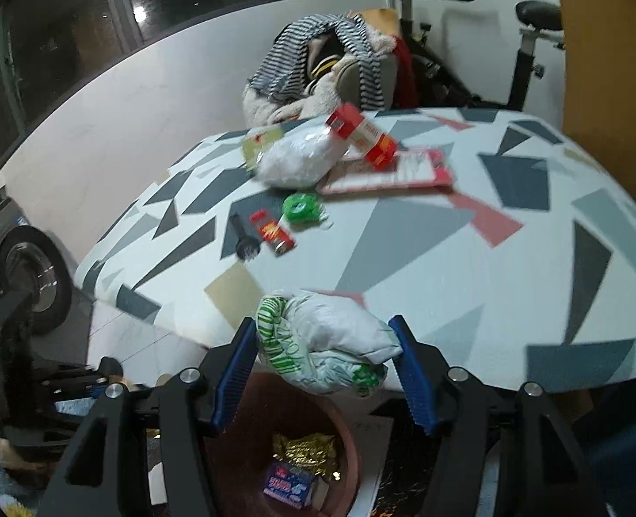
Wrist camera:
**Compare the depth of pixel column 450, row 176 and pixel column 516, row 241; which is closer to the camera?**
pixel column 516, row 241

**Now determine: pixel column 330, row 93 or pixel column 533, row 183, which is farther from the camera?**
pixel column 330, row 93

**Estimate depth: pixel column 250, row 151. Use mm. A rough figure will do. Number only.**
389

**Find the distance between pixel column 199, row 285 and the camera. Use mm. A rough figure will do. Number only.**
269

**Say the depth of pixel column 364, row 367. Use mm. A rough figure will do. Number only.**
100

